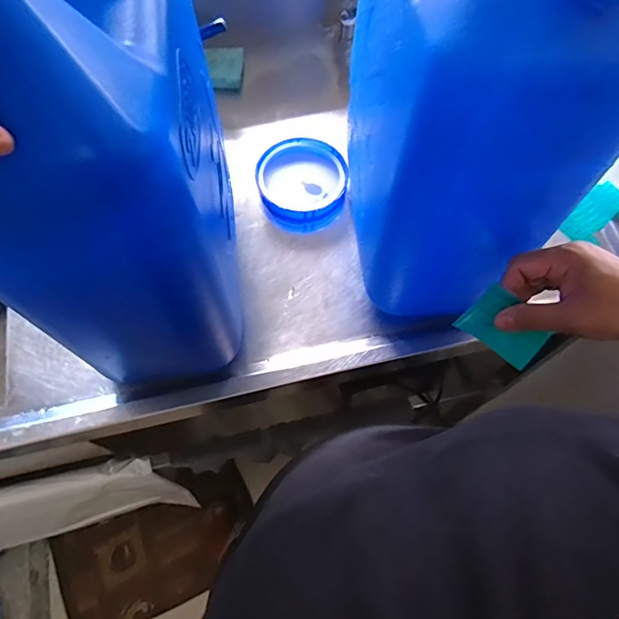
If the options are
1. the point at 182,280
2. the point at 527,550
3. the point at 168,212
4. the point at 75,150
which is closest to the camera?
the point at 527,550

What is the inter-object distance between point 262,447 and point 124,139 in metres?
0.815

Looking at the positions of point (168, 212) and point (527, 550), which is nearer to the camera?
point (527, 550)

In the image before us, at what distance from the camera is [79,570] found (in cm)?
126.0

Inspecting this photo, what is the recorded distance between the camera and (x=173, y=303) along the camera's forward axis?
42.7 cm

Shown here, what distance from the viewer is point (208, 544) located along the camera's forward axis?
1.286 m

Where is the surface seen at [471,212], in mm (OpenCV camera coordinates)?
(133, -79, 402)

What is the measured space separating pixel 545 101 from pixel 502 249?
17.0cm

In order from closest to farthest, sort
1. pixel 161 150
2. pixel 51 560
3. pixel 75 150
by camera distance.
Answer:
pixel 75 150 < pixel 161 150 < pixel 51 560

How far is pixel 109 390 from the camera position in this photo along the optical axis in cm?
56.5

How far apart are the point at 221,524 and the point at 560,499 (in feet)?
4.040

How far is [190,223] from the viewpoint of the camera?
0.350 meters

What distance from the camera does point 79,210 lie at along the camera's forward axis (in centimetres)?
27.1

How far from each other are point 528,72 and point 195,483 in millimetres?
1289

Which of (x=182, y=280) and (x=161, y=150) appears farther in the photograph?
(x=182, y=280)

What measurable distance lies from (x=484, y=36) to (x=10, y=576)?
4.888ft

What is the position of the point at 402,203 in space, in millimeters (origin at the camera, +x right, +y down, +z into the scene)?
(80, -91, 419)

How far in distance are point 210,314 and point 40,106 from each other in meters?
0.267

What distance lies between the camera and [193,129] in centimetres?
33.1

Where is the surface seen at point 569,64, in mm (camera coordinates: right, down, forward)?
(144, -135, 270)

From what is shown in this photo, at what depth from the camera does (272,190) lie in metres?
0.664

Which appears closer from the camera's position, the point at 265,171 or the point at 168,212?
the point at 168,212

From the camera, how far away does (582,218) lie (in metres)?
0.668
